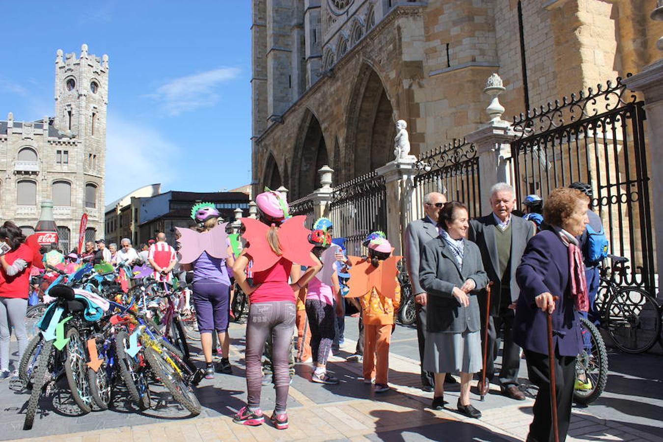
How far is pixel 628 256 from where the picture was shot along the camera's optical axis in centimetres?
1127

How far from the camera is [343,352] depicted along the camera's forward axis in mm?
7219

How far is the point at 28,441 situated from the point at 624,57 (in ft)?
45.5

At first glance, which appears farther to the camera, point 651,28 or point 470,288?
point 651,28

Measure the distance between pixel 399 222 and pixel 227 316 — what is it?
5514 mm

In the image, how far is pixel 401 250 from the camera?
1097 cm

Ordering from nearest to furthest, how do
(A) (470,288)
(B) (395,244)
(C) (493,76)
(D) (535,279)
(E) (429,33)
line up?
1. (D) (535,279)
2. (A) (470,288)
3. (C) (493,76)
4. (B) (395,244)
5. (E) (429,33)

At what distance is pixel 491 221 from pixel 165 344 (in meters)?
2.99

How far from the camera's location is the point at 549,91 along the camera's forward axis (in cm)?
1329

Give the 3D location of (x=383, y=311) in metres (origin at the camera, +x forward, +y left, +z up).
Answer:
(5.11, -0.49, -0.85)

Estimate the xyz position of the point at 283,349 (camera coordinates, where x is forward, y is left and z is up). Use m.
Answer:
(4.03, 0.35, -0.95)

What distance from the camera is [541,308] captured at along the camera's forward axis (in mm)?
3016

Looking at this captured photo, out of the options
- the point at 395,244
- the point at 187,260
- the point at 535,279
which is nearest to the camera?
the point at 535,279

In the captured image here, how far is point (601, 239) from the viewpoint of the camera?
15.2 ft

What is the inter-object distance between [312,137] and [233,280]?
18.3m

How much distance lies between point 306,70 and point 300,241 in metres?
26.7

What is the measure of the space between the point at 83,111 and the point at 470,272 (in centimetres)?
6064

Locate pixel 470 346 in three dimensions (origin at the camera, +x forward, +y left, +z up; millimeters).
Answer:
(4020, -1030, -932)

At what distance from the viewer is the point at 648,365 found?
555 cm

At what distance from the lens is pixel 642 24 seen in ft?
42.5

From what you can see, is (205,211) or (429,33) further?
(429,33)

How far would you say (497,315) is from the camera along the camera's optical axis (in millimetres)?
4809

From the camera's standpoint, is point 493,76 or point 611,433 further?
point 493,76
